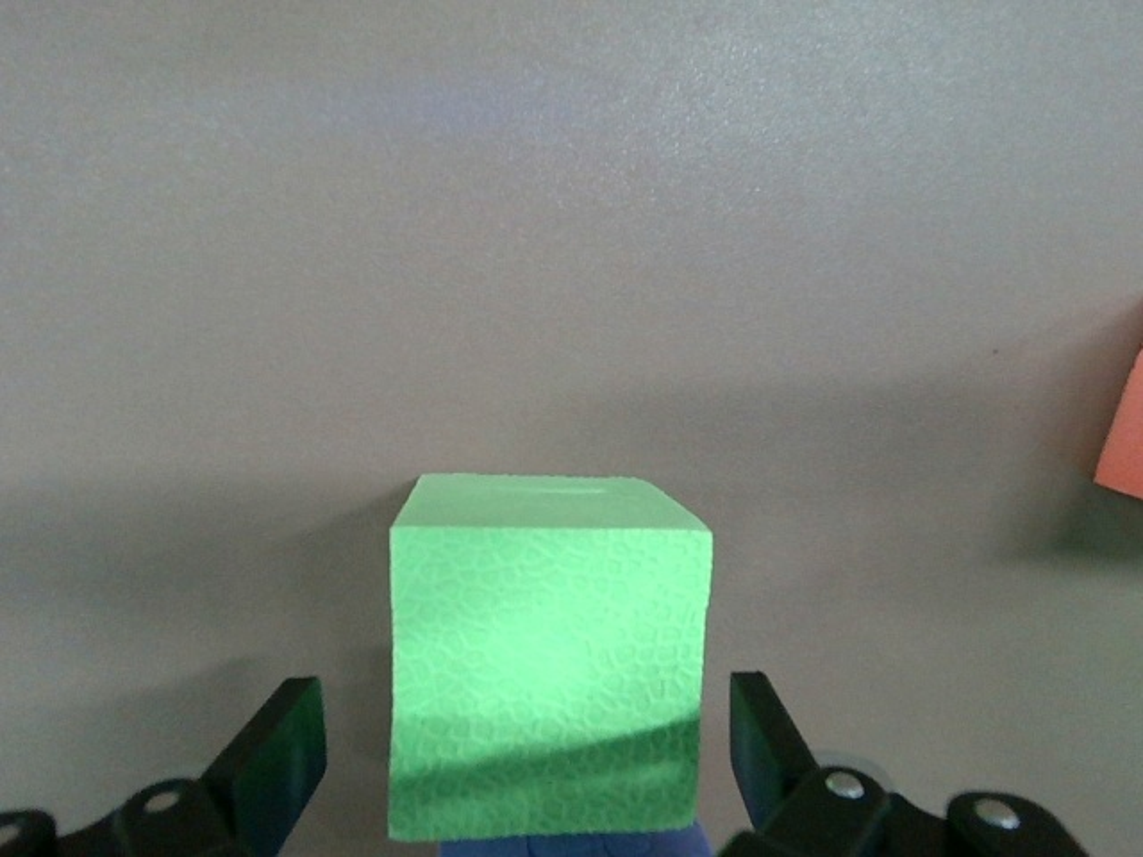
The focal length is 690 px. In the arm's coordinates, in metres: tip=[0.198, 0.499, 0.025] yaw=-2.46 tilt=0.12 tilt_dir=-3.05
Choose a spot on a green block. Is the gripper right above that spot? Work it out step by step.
Green block: at (545, 650)
Where the gripper would land: (530, 682)
Offset right in the image ≈ 0.003 m
Offset up in the image ≈ 0.024 m
Image right, in the arm's axes = (cos(yaw), sin(yaw)) = (cos(-2.46), sin(-2.46)) = (-0.777, -0.630)
Image up, in the arm's axes = (-sin(yaw), cos(yaw)) = (0.630, -0.777)
Move = offset right × image right + offset up × image up = 0.003 × (-0.777, -0.630) + 0.024 × (0.630, -0.777) = (0.013, -0.021) m
Target = tip + move = (0.198, 0.499) + (0.013, -0.021) = (0.211, 0.478) m
Length of the move = √(0.013² + (-0.021)²) = 0.025 m
Lined up (within 0.02 m)? 0.025 ≥ 0.02, so no
